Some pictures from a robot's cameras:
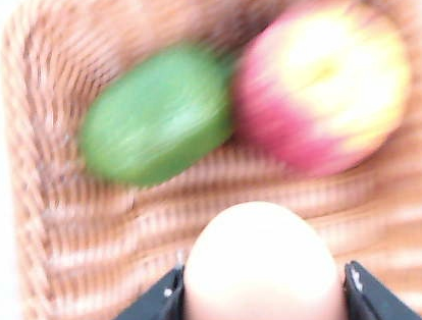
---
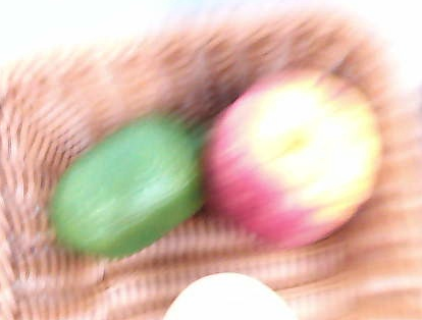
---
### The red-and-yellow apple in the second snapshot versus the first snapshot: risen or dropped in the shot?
Dropped

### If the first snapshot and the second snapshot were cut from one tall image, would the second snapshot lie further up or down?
Up

